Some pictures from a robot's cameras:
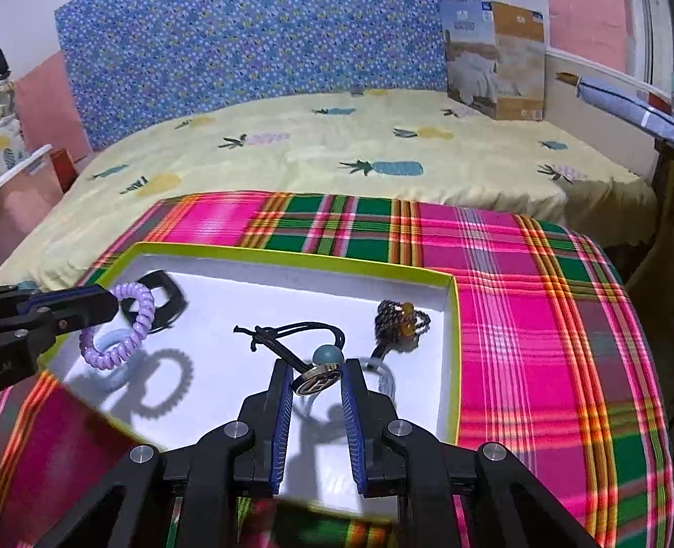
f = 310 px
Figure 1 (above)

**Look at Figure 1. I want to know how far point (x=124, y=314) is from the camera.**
about 8.6 inches

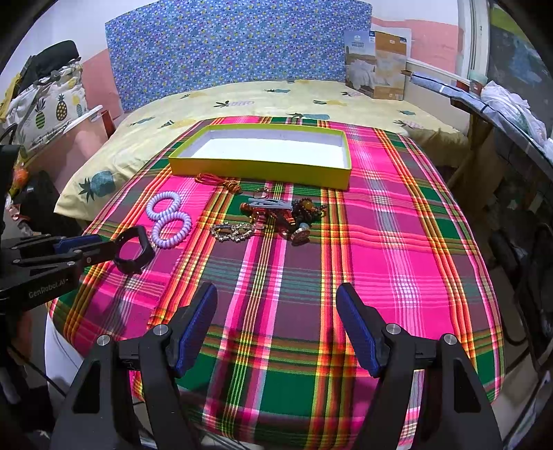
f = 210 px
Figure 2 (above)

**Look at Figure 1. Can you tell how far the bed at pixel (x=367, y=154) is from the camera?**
about 26.3 inches

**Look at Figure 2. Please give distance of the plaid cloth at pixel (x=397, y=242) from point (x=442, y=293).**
about 3.2 inches

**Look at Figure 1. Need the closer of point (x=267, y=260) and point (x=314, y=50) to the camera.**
point (x=267, y=260)

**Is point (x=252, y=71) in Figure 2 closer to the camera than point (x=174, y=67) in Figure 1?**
nope

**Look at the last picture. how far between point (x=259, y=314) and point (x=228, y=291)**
about 1.4 inches

